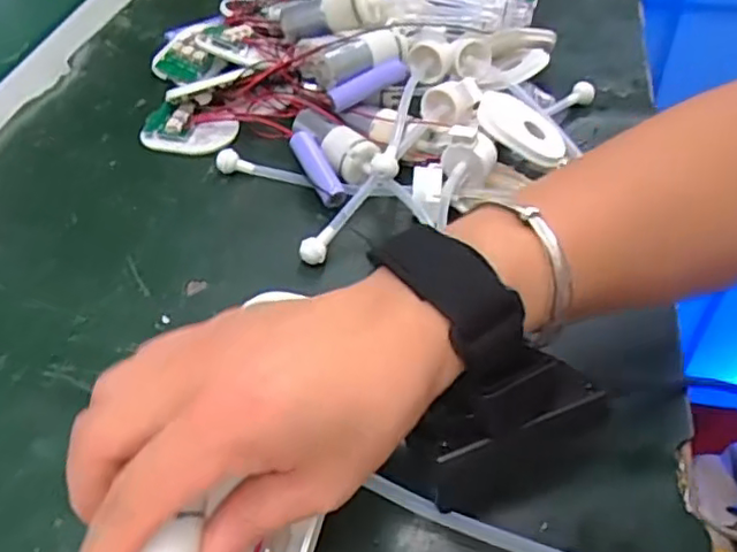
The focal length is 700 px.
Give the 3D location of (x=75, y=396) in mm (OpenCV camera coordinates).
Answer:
(-129, 53, 306)

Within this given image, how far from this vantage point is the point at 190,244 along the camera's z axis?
0.380 m

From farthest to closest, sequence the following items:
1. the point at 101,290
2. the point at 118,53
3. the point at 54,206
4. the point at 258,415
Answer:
the point at 118,53
the point at 54,206
the point at 101,290
the point at 258,415

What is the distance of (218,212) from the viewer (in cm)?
39.9

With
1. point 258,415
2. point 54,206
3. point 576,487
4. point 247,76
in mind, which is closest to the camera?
point 258,415

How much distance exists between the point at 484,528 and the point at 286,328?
0.352 feet

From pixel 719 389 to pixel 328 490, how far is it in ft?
1.726

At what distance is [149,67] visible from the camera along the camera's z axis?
0.497 metres

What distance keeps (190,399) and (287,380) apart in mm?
28

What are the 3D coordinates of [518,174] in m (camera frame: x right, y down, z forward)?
(0.089, -0.060, 0.411)

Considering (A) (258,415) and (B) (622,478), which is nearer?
(A) (258,415)

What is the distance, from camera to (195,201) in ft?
1.325

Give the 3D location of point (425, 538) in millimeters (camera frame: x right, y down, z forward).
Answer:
(22, 101, 268)

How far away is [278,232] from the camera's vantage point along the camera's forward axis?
38.9cm

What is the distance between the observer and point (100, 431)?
0.205 m

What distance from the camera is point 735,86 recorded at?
288 mm

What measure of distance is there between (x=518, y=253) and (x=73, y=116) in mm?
338

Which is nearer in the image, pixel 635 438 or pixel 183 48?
pixel 635 438

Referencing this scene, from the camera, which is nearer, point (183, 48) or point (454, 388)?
point (454, 388)

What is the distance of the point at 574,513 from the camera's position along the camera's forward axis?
276 millimetres

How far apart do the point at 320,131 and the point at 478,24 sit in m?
0.130

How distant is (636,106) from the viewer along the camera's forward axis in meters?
0.479

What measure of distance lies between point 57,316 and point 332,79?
0.680 ft
